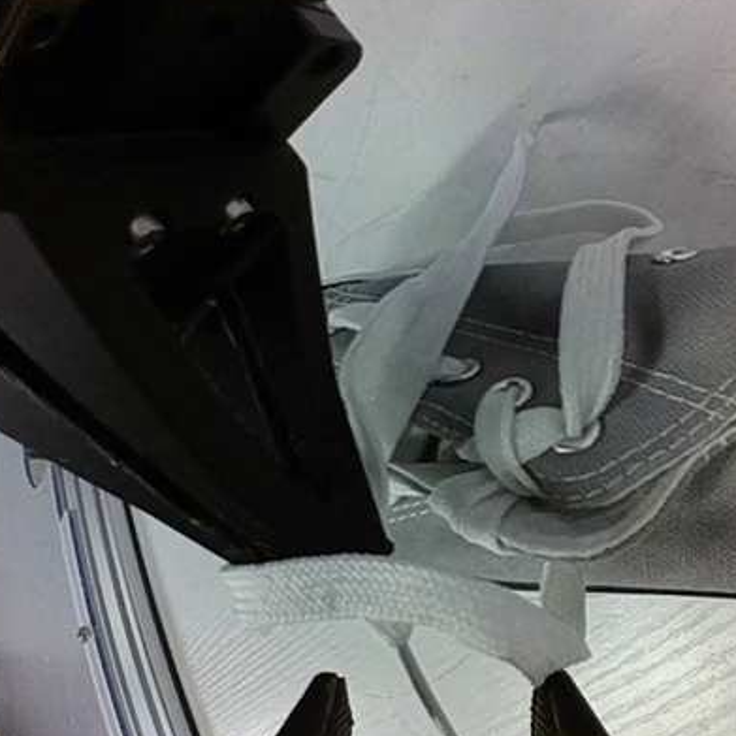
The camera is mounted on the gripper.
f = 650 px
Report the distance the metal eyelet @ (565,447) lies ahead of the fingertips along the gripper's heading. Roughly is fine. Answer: 0.03 metres
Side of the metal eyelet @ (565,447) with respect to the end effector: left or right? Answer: right
